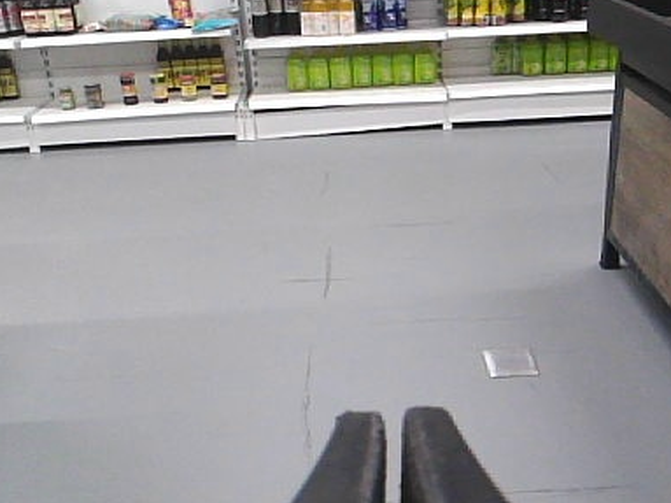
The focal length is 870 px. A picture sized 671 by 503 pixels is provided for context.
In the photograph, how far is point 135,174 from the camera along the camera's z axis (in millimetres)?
3585

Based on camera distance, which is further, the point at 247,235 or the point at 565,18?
the point at 565,18

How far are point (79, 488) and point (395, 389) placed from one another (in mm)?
676

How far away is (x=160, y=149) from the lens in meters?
3.895

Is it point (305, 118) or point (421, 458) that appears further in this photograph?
point (305, 118)

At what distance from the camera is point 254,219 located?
300.0 centimetres

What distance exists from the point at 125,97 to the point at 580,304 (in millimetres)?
2500

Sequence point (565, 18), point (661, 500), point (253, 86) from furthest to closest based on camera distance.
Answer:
1. point (253, 86)
2. point (565, 18)
3. point (661, 500)

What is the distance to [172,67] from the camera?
4013mm

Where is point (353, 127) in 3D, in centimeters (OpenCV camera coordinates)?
(7.8, -56.6, 394.8)

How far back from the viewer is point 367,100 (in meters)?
3.899

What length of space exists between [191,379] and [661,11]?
1479 mm

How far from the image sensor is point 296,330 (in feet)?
7.293

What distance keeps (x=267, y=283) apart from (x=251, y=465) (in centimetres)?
85.8

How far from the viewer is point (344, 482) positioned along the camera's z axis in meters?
0.095

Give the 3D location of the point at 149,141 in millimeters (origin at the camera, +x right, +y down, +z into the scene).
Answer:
(-843, -502, 4010)

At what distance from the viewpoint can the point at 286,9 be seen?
3915 mm

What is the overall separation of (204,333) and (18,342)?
46.7 centimetres

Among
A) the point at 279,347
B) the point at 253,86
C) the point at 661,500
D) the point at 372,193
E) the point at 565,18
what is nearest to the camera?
the point at 661,500

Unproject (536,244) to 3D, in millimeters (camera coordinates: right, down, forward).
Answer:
(618, -21, 2641)

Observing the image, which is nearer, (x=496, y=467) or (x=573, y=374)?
(x=496, y=467)

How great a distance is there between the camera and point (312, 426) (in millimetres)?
1820

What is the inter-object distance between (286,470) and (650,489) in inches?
26.80
